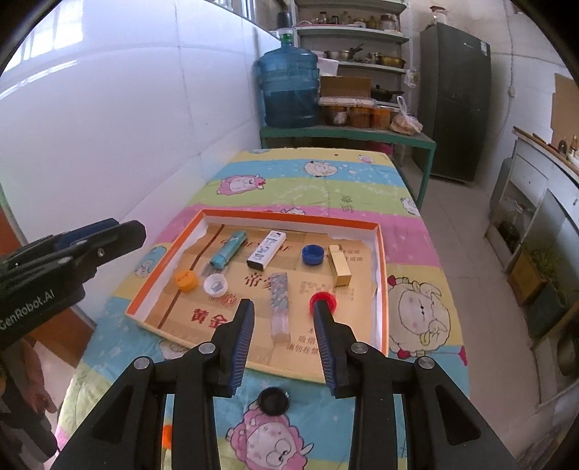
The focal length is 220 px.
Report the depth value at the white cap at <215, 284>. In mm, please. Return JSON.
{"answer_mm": 281}

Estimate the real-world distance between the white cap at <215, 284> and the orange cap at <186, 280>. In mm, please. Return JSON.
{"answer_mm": 43}

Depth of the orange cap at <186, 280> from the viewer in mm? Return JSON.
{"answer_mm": 281}

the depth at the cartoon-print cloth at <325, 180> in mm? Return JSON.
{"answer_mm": 497}

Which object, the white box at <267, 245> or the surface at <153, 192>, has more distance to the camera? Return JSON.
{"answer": "surface at <153, 192>"}

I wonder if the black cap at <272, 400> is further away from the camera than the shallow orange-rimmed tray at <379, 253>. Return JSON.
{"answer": false}

